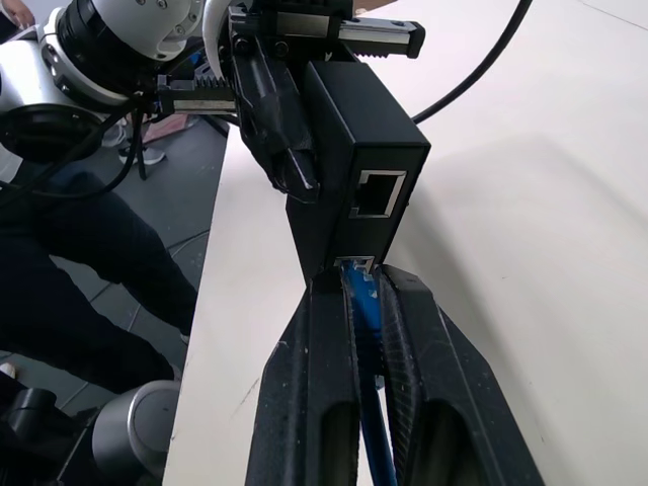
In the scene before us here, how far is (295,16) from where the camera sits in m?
0.132

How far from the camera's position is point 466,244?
0.765ft

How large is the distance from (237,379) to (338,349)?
0.175 meters

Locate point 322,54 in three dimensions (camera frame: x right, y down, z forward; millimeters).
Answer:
(1, -66, 141)

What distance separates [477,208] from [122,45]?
231 mm

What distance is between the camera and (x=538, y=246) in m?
0.218

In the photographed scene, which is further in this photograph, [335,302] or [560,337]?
[560,337]

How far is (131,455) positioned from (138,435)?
17mm

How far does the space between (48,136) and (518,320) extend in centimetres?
29.7

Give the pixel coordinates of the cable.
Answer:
[367, 406]

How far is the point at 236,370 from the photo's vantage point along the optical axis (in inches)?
8.92

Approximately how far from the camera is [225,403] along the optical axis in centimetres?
21.4

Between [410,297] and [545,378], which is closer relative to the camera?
[410,297]

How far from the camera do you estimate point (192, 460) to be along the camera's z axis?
0.649 ft

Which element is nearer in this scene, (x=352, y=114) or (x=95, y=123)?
(x=352, y=114)

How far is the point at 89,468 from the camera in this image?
14.16 inches

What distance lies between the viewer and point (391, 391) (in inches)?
2.77

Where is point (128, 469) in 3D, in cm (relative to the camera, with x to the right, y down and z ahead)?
(-16.3, 19.5, 33.9)
